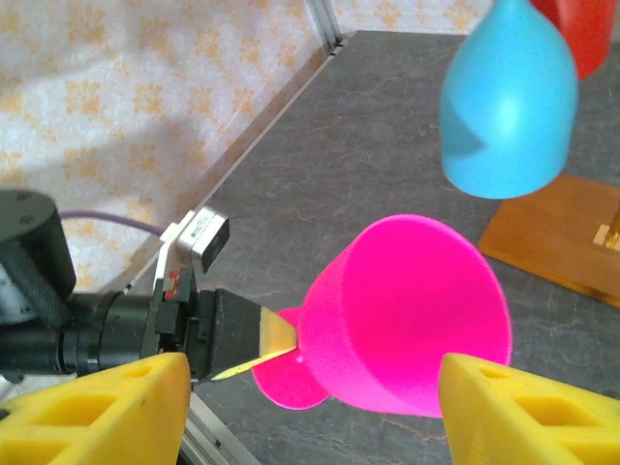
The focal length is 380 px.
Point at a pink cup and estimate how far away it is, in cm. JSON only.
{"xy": [410, 295], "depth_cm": 19.9}
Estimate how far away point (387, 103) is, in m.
0.625
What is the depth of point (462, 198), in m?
0.474
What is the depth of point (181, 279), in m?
0.246
